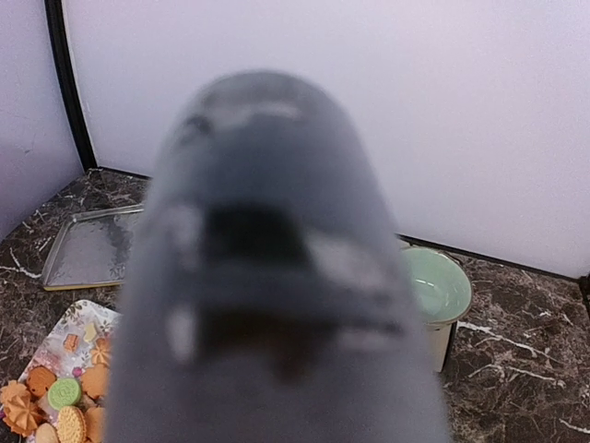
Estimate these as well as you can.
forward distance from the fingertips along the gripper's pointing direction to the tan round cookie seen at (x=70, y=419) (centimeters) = 5
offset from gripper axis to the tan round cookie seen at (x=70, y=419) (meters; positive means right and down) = (-0.22, 0.19)
